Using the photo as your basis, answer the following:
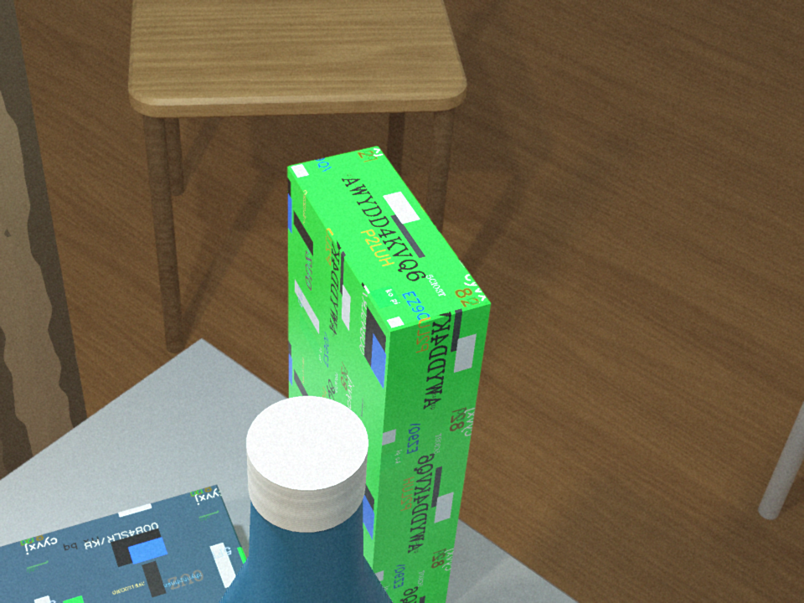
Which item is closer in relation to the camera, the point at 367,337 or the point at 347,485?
the point at 347,485

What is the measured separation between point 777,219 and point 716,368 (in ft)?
1.363

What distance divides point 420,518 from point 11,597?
0.169m

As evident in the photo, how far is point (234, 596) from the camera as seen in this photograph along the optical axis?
0.346 metres

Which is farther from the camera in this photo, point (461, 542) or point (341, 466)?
point (461, 542)

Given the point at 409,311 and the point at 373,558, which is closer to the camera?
the point at 409,311

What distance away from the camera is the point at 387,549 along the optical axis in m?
0.484

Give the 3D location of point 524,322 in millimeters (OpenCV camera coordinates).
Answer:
(195, 34, 1954)

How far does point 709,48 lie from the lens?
101.94 inches

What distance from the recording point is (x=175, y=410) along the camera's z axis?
61.1 cm

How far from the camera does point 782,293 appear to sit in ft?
6.698

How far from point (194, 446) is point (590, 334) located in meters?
1.406

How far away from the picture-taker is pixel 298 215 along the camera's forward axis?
18.09 inches

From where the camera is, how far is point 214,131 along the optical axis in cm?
227.3

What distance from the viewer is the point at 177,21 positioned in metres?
1.680

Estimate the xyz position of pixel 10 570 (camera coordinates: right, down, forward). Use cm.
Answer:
(-16.0, 11.0, 50.3)
